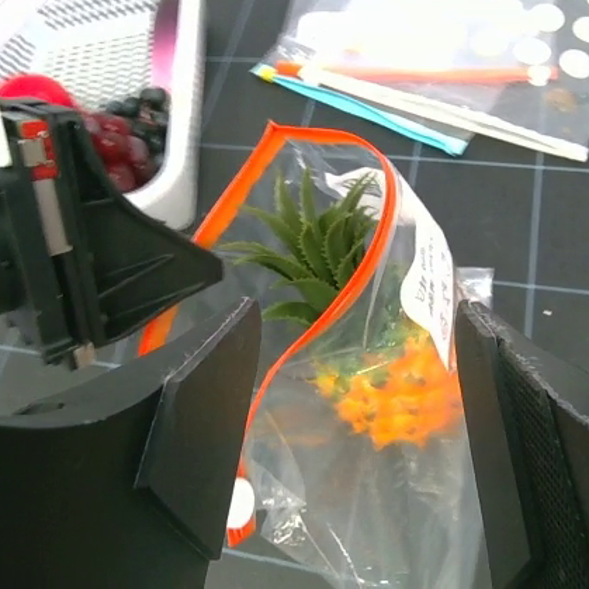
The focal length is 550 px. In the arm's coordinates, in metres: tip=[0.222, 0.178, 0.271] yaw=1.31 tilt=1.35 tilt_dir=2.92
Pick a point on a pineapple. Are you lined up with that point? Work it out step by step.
Pineapple: pixel (395, 392)
Spot straight below the gripper: (415, 431)
Offset right in the picture ≈ -0.008 m
Offset up in the picture ≈ 0.015 m
Picture right, in the arm's axes = (cos(yaw), sin(yaw)) = (cos(1.31), sin(1.31)) = (0.258, 0.966)
Picture up, in the arm's axes = (-sin(yaw), cos(yaw)) = (-0.966, 0.258)
Move = offset right × picture right + offset up × picture up = -0.008 × (0.258, 0.966) + 0.015 × (-0.966, 0.258) = (-0.017, -0.004) m
Target = tip + move = (0.222, 0.178) + (-0.017, -0.004) = (0.205, 0.174) m
Length of the move = √((-0.017)² + (-0.004)²) = 0.017 m
Lined up (within 0.02 m)? 0.017 < 0.02, so yes
